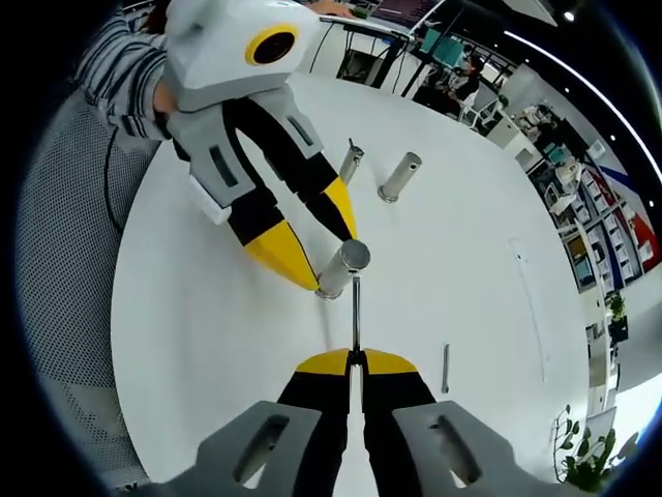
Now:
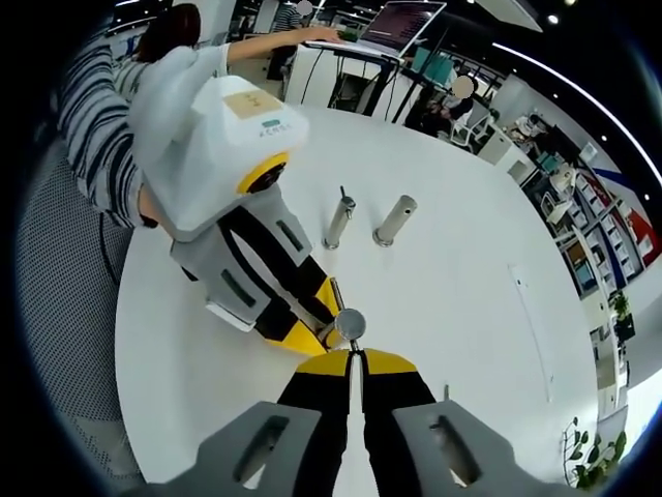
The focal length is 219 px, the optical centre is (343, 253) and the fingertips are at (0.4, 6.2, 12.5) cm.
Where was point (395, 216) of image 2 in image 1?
[401, 171]
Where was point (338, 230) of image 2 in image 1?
[347, 174]
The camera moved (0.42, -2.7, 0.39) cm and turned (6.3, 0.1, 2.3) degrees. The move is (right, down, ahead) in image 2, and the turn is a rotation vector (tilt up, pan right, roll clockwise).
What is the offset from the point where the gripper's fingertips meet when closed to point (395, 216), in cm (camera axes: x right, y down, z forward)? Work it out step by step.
Match in image 1: (401, 171)
Lens distortion: too large to triangulate
Estimated depth ≈ 21.7 cm
Right of the camera ≈ 5.3 cm
Down from the camera ≈ -3.7 cm
From the fingertips = (right, down, depth) − fingertips = (5.3, -3.7, 21.7) − (0.4, 6.2, 12.5) = (4.9, -9.9, 9.2) cm
Between the fingers? no
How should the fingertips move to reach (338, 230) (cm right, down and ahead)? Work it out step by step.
Match in image 1: (347, 174)
Lens distortion: too large to triangulate
Estimated depth ≈ 20.2 cm
Right of the camera = (x − centre x) × depth / focal length = (338 − 343) × 20.2 / 219 = -0.5 cm
Down from the camera = (y − centre y) × depth / focal length = (230 − 253) × 20.2 / 219 = -2.1 cm
From the fingertips = (right, down, depth) − fingertips = (-0.5, -2.1, 20.2) − (0.4, 6.2, 12.5) = (-0.9, -8.3, 7.7) cm
Between the fingers? no
